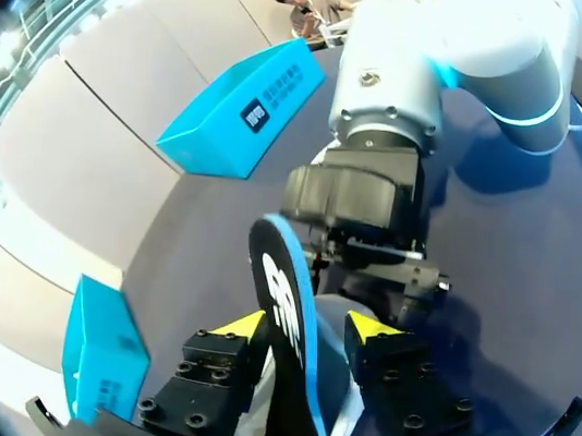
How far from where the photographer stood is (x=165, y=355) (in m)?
0.308

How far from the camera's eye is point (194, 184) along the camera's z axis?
55.6cm

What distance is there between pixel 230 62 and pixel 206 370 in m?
2.219

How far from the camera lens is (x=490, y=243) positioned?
0.554 feet

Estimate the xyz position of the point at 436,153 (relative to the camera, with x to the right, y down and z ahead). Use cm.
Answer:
(19.3, -9.0, 25.7)

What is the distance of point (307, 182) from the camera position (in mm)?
109

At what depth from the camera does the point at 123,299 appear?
481 mm

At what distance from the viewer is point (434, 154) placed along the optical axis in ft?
0.844

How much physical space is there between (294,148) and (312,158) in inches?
2.21

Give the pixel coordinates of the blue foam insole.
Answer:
(286,286)

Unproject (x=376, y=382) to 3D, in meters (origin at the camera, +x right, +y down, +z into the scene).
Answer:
(0.028, 0.055, 0.059)

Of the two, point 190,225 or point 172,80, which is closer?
point 190,225

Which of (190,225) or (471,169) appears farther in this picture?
(190,225)

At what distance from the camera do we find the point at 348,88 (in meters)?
0.148

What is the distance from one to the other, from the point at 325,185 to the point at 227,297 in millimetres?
262

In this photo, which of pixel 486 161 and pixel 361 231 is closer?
pixel 361 231

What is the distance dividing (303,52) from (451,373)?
0.641 metres

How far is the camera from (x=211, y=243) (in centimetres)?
38.7
